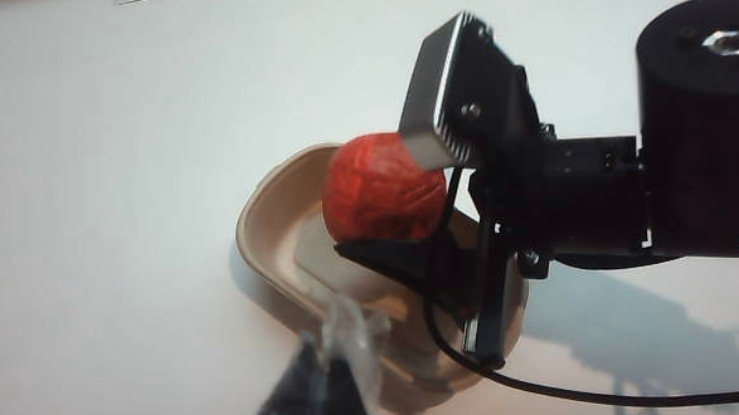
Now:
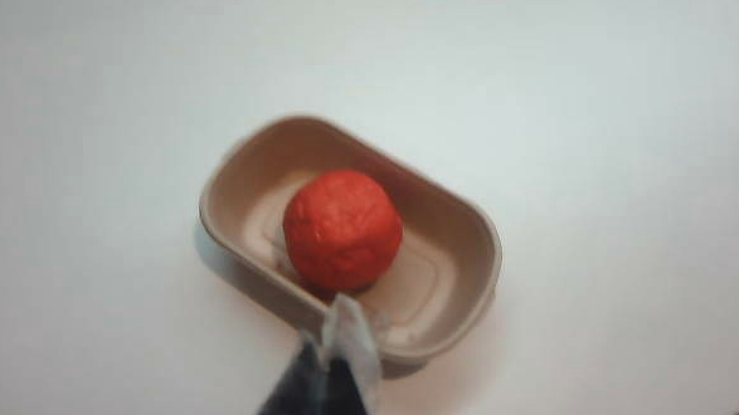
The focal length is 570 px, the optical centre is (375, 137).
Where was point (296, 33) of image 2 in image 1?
[326, 61]
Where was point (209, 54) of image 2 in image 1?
[243, 82]
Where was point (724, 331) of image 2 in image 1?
out of view
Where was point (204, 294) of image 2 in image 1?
[237, 318]
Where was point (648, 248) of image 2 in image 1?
[673, 282]
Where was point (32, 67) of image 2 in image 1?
[75, 92]
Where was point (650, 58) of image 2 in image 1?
hidden
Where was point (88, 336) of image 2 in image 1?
[127, 356]
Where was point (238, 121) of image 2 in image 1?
[270, 148]
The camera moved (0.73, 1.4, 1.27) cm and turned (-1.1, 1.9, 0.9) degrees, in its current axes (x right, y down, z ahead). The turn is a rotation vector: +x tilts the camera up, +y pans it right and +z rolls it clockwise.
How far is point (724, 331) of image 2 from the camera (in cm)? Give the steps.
Match in image 1: out of view, so can't triangulate
Estimated depth ≈ 37.2 cm
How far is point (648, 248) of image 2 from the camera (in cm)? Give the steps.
Match in image 1: (673, 282)
Lens distortion: small
Corrected for the turn = (673, 282) rotated by (1.1, -1.9, -0.9) degrees = (650, 264)
Disparity in y = 264 − 248 = 16 px
Pixels from centre = 264 − 137 = 127 px
Depth = (focal length × move down − pixels from centre × move ahead) / disparity = (570 × 1.4 − 127 × 1.27) / 16 = (798 − 161.29) / 16 = 636.71 / 16 = 39.8 cm
